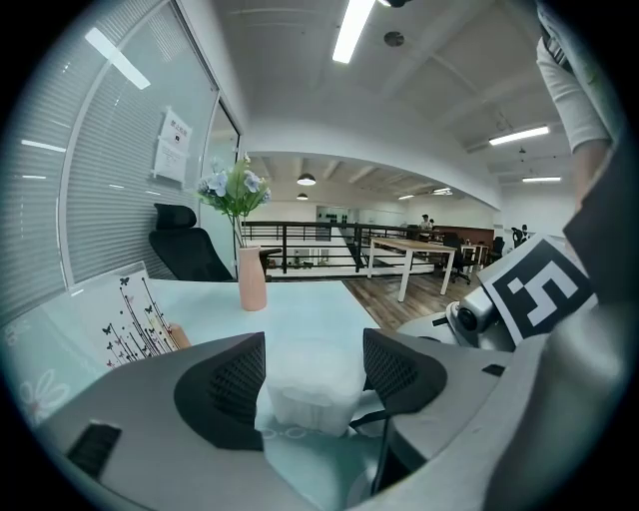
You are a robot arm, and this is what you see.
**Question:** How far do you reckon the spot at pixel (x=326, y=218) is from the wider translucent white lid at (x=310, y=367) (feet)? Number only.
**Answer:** 12.7

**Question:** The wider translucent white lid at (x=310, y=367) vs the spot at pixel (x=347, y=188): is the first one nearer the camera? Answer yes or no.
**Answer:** yes

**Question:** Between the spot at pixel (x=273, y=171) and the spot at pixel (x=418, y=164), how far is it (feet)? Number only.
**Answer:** 10.9

